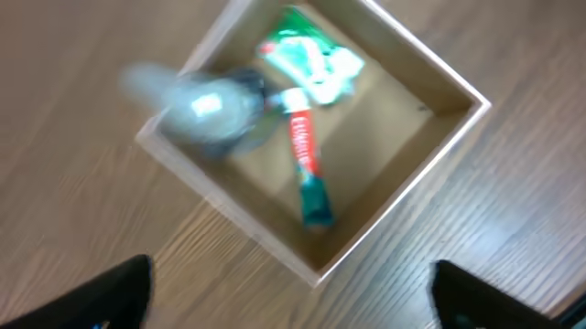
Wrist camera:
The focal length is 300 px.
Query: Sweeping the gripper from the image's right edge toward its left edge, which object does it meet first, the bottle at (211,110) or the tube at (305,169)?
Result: the tube
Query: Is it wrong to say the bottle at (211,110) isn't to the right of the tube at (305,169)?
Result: no
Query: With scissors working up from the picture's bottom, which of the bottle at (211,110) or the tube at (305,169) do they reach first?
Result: the tube
